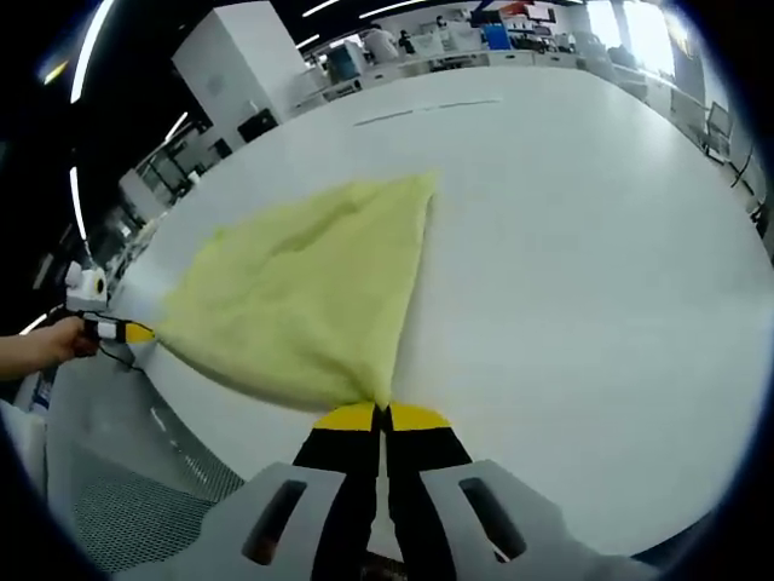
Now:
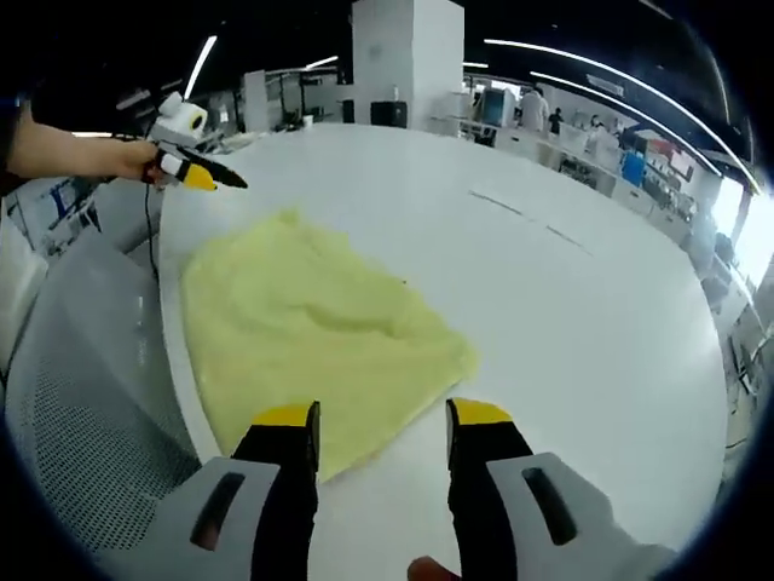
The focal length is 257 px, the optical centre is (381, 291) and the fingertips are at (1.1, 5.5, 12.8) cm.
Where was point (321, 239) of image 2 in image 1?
[257, 219]
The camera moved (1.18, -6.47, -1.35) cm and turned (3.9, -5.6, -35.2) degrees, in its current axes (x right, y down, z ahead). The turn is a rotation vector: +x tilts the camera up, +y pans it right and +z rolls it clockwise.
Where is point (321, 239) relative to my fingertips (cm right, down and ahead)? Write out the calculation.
Match in image 1: (257, 219)
Lens distortion: too large to triangulate
Estimated depth ≈ 33.2 cm
Right of the camera ≈ -8.1 cm
Down from the camera ≈ -7.0 cm
Offset = (right, down, depth) − fingertips = (-8.1, -7.0, 33.2) − (1.1, 5.5, 12.8) = (-9.2, -12.5, 20.4) cm
Between the fingers? no
